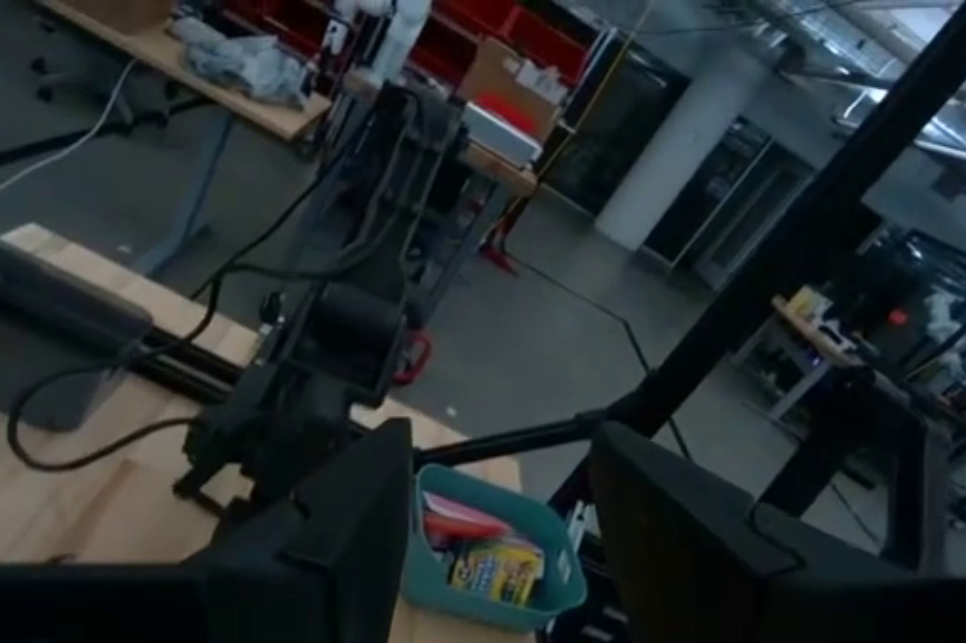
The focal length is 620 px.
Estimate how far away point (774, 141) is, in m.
5.41
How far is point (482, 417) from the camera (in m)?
2.75
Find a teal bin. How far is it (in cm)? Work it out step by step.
Location: (558, 592)
Opposite edges: (478, 621), (513, 493)
Span in pixels = sqrt((513 - 478)^2 + (621 - 493)^2) = 133 px
Actual span ≈ 15.5 cm
Distance from the camera = focal length * actual span / span in pixels = 620 * 15.5 / 133 = 72.3 cm
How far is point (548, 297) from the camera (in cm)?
463.1
